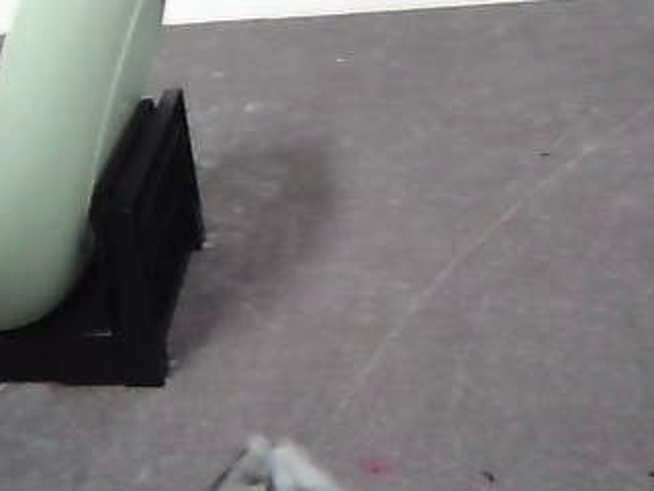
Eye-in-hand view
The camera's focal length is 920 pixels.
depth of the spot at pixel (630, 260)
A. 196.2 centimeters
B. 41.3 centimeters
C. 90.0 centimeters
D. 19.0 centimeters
B.
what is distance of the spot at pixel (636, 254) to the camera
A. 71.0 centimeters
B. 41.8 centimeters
B.
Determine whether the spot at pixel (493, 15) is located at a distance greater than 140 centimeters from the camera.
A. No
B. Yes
A.
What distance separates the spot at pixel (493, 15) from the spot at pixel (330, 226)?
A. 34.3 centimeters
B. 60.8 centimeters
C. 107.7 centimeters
A.
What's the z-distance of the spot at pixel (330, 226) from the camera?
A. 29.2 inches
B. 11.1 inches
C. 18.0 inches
C.
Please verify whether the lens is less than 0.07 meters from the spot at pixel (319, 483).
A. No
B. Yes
A.
